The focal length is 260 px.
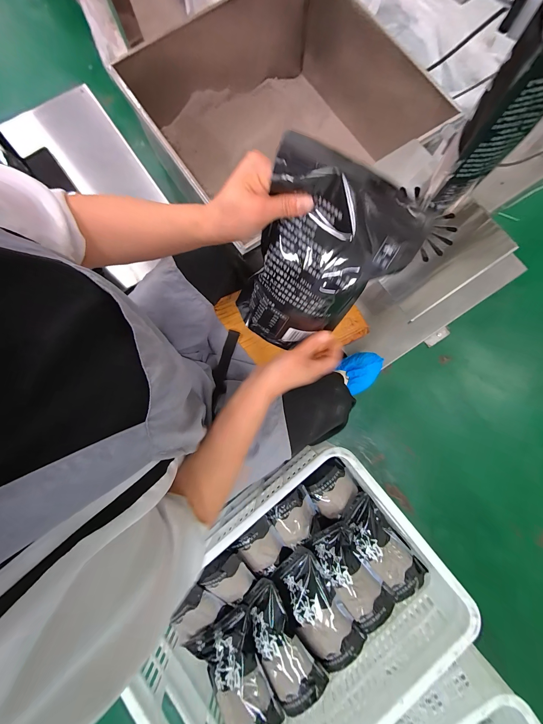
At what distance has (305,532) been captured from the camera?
654 mm

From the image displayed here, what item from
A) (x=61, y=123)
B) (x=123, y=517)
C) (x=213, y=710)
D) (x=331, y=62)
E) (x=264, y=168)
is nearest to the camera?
(x=123, y=517)

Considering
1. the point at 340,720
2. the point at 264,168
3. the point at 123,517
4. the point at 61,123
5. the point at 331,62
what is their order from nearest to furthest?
the point at 123,517 < the point at 264,168 < the point at 340,720 < the point at 61,123 < the point at 331,62

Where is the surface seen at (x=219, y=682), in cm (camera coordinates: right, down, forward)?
(-11.7, 72.1, 57.5)

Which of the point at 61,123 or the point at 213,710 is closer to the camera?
the point at 213,710

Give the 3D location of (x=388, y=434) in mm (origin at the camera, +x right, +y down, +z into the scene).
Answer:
(387, 241, 847)

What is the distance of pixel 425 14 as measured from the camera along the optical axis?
1191 mm

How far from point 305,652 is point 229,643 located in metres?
0.179

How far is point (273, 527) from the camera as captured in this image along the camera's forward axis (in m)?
0.636

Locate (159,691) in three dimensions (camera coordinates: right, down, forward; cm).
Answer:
(-22.6, 66.3, 51.5)

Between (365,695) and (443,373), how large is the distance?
0.862m

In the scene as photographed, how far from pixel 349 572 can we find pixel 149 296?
29.54 inches

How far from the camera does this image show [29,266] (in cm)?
20.7

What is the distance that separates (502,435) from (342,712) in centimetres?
106.5

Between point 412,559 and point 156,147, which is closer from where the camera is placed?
point 412,559

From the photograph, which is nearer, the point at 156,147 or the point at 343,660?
the point at 343,660

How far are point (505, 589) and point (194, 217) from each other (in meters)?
1.258

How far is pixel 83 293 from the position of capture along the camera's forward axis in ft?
0.750

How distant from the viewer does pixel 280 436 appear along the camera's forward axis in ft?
1.294

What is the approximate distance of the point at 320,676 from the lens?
0.576 metres

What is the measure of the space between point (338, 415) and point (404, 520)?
0.326m

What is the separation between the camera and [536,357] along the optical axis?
103.6cm

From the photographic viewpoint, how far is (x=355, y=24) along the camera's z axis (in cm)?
83.8
